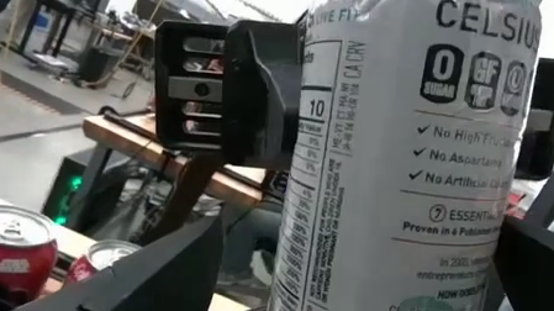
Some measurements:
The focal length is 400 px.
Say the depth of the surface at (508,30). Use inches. roughly 2.9 in
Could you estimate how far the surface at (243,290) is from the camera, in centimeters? roughly 224.3 cm
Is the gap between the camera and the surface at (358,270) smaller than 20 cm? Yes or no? yes
